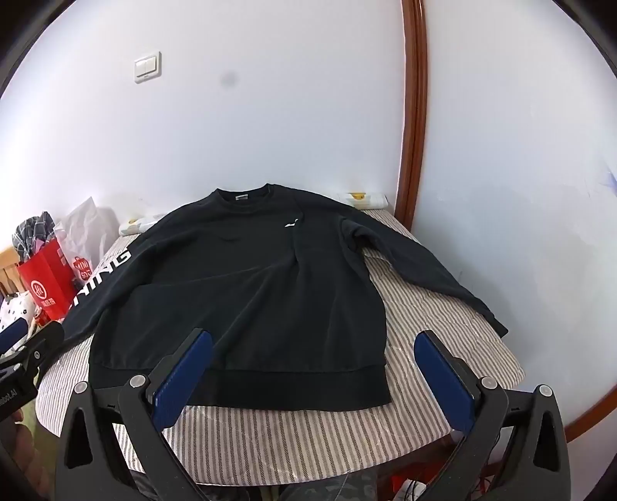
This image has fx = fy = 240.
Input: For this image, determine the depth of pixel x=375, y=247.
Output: 53.4 cm
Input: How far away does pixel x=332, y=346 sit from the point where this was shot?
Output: 30.1 cm
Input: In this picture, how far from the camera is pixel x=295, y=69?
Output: 51.4 cm
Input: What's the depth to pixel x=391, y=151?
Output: 70.6 cm
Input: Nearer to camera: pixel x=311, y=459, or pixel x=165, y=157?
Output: pixel x=311, y=459
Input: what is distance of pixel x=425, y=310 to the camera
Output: 37.6 cm
